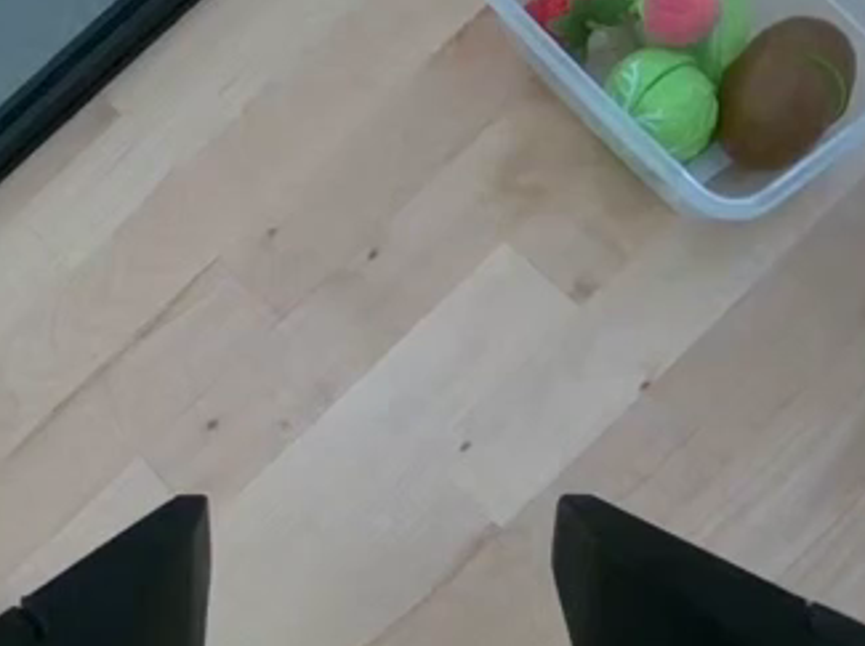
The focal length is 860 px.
1. In the camera image, if the gripper moves a little to the right, is it moving toward or away from the brown kiwi?
Toward
2. Rotate the picture so its right edge becomes the top. Is the red strawberry at (562,9) now above or below the brown kiwi?
Below
